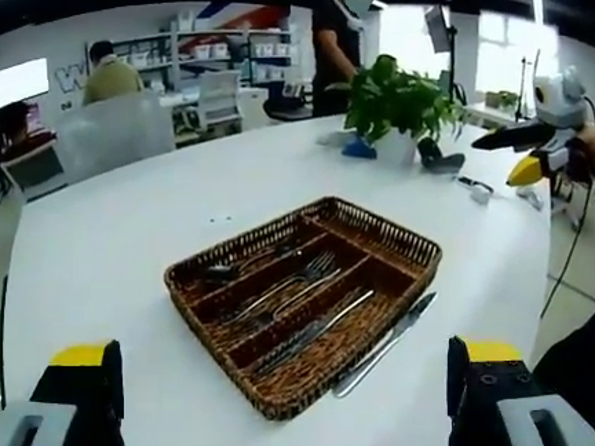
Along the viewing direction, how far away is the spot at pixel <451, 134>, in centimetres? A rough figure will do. 135
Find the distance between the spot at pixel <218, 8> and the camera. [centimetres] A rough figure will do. 431
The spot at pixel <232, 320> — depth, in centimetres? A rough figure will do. 36
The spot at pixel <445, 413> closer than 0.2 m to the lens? No
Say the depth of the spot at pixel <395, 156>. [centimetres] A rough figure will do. 86
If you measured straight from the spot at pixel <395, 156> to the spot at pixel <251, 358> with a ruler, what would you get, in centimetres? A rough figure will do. 76
